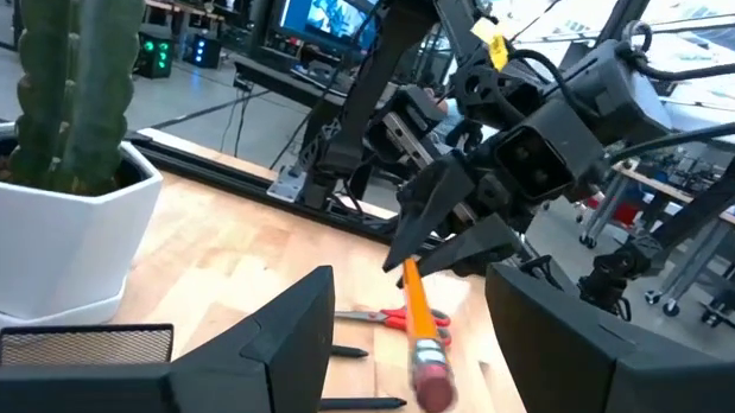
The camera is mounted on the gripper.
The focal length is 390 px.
Operator: Work out which of point (299, 170) and point (249, 199) is closer to the camera.
Robot: point (249, 199)
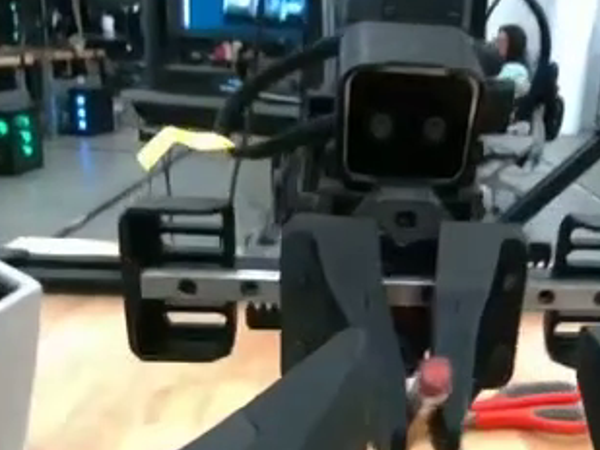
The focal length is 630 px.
Operator: Work out which of point (533, 332) and point (313, 237) is closer to the camera.
Robot: point (313, 237)
